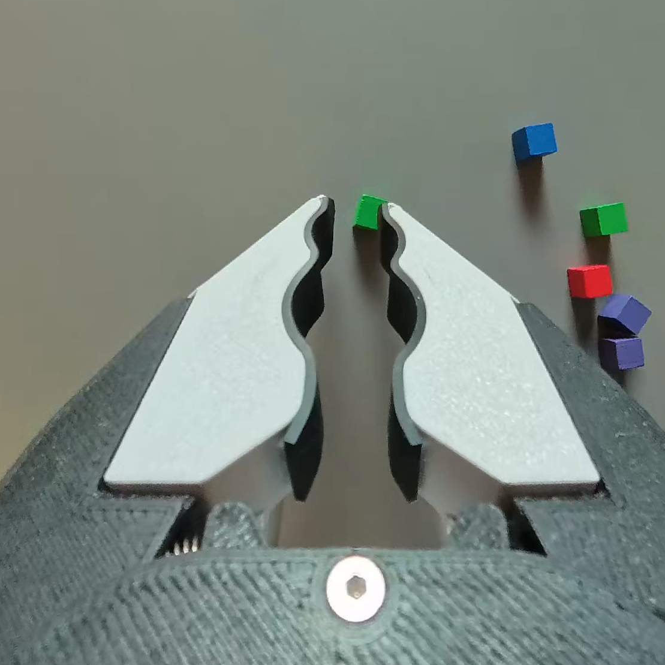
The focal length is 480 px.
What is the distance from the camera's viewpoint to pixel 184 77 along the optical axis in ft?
0.482

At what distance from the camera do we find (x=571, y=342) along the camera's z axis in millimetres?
85

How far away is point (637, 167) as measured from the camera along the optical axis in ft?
0.534

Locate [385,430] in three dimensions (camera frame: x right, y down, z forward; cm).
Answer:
(1.9, 3.1, 17.2)

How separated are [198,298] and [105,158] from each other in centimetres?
8.3

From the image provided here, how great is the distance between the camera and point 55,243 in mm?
153

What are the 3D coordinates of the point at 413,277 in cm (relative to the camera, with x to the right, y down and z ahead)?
(1.7, -1.3, 10.2)

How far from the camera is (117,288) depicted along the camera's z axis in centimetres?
15.7

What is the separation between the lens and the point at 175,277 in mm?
158

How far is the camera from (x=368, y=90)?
15.2 cm

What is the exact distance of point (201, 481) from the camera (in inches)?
2.71

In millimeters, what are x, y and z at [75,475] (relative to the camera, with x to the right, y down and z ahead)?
(-34, 18, 71)

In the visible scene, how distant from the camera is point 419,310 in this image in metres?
0.095
